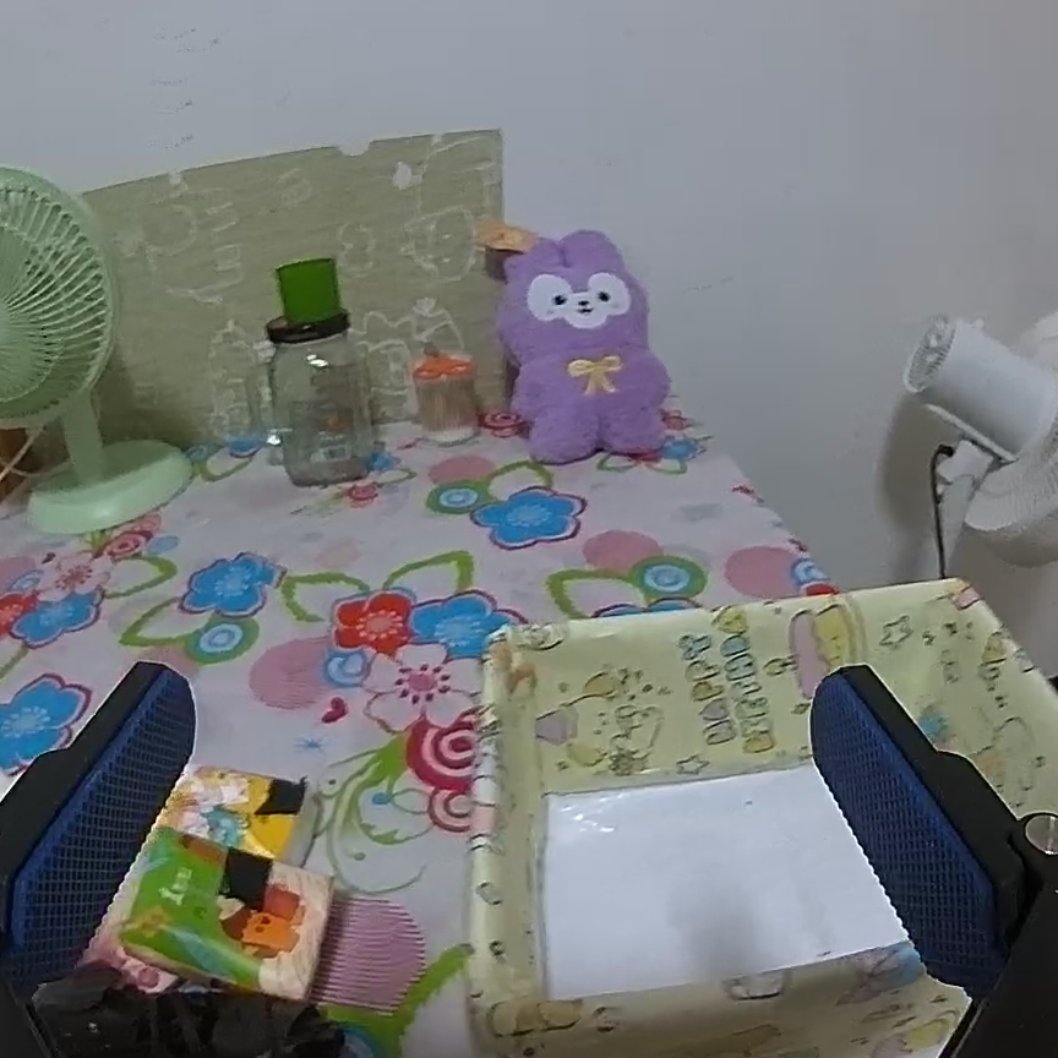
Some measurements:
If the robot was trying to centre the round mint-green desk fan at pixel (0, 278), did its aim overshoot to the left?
no
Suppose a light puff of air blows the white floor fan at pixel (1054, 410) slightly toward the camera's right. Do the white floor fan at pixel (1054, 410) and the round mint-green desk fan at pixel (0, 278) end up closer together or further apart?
further apart
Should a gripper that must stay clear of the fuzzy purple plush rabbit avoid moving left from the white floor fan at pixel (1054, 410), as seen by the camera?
yes
